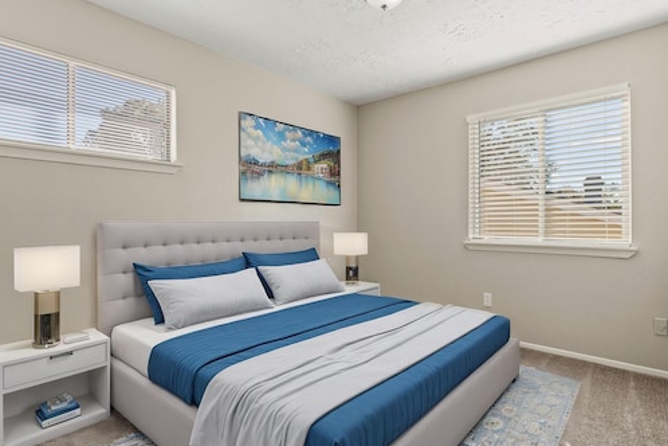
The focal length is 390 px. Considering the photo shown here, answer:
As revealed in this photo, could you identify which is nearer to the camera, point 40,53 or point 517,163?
point 40,53

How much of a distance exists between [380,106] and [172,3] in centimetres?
266

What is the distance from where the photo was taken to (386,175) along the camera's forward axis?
4680 millimetres

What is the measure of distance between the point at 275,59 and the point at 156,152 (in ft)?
4.55

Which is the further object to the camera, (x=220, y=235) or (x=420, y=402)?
(x=220, y=235)

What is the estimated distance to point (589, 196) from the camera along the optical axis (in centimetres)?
326

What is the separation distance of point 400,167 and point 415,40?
1.62 meters

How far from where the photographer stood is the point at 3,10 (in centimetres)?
239

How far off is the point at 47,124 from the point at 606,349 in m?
4.53

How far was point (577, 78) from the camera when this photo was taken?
3.26 m

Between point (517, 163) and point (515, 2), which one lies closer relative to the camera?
point (515, 2)

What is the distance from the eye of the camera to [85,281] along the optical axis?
2.75 meters

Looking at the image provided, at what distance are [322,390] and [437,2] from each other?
252 centimetres

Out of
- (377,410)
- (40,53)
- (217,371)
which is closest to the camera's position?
(377,410)

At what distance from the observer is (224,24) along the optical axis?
298cm

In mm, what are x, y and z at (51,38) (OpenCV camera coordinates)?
(-1850, -1214, 2567)

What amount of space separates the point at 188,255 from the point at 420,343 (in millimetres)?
2000

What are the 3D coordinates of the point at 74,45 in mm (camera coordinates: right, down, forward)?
(-1767, -1215, 2664)

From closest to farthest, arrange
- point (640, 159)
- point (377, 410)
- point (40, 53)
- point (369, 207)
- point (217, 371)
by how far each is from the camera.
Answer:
1. point (377, 410)
2. point (217, 371)
3. point (40, 53)
4. point (640, 159)
5. point (369, 207)

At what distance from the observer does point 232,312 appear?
2.82m

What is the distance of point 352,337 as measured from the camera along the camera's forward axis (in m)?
2.26

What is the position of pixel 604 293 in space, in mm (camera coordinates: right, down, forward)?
(2268, 588, 3187)

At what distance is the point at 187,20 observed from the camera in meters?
2.94
